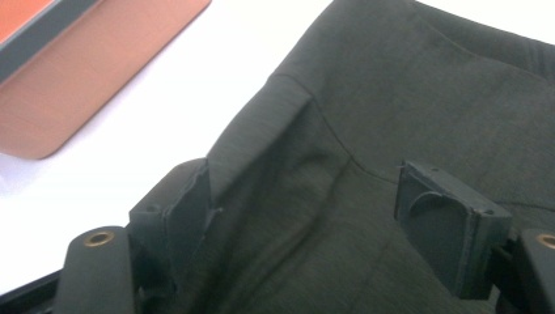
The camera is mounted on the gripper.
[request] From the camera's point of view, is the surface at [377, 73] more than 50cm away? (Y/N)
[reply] N
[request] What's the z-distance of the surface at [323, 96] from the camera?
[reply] 0.219m
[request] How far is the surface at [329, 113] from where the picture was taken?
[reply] 0.216m
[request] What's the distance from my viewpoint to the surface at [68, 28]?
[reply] 0.211m
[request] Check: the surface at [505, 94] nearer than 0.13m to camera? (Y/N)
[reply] N
